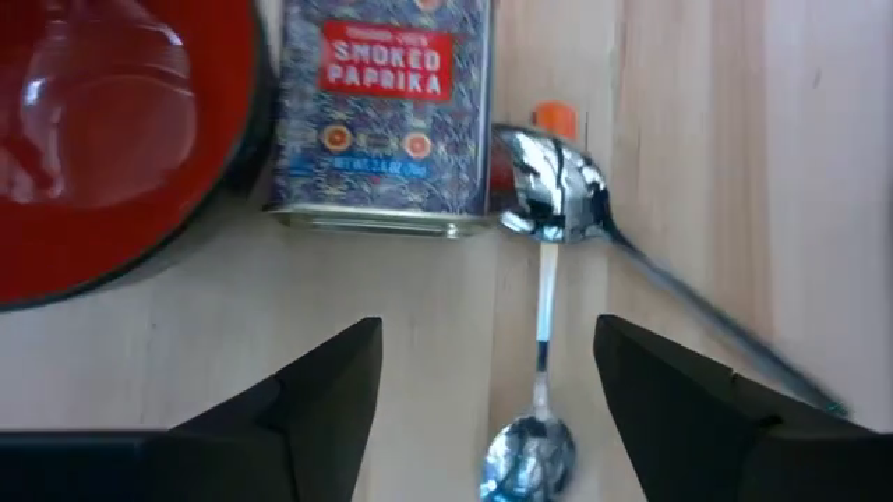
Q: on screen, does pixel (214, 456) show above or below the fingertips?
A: Below
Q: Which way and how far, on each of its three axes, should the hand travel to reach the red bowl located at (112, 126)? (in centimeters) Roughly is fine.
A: 11 cm left, then 5 cm up, then 4 cm forward
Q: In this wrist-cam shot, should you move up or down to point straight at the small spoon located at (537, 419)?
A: Down
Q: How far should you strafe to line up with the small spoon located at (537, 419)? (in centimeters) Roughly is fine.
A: 2 cm right
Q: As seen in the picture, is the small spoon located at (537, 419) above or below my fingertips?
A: Below
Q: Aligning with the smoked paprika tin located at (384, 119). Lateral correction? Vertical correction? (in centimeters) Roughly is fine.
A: 3 cm left, then 5 cm up
